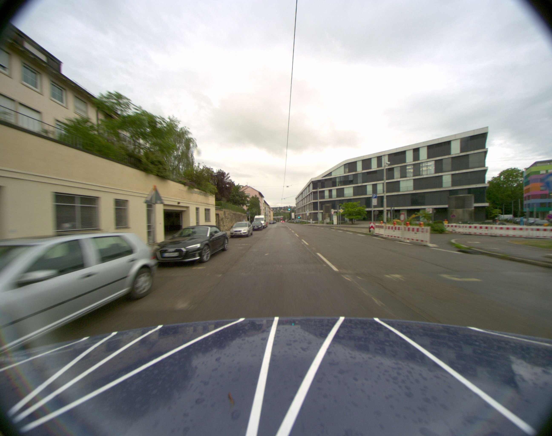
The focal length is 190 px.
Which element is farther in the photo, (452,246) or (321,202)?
(321,202)

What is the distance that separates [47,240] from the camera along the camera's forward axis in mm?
6357

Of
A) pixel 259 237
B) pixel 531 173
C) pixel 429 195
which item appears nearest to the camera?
pixel 259 237

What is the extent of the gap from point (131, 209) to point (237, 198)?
102 ft

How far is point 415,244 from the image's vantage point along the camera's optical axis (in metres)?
12.0

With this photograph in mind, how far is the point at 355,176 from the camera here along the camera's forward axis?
5664 cm

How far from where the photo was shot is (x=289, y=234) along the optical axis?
2701 centimetres

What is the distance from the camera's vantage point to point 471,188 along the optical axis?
38034 millimetres

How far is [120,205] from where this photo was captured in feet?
32.1

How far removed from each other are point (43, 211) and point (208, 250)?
5.27m

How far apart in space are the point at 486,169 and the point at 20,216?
59584mm

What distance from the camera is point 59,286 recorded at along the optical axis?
113 inches

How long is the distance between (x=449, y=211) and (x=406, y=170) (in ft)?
53.3

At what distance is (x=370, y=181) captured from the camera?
54.1m

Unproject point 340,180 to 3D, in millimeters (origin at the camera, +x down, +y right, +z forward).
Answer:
(-12420, 19875, 60368)

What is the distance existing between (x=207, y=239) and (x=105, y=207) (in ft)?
15.8

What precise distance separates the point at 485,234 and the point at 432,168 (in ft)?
103

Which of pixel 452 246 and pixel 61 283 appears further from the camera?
pixel 452 246

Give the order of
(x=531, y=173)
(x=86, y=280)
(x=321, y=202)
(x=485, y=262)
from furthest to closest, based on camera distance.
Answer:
1. (x=531, y=173)
2. (x=321, y=202)
3. (x=485, y=262)
4. (x=86, y=280)

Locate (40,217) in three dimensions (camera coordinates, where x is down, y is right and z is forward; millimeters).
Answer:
(-82, -7559, 6188)

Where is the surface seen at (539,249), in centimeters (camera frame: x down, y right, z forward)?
(175, 1594, 1177)

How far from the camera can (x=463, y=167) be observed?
40.8 metres

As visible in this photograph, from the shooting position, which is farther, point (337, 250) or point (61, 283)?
point (337, 250)
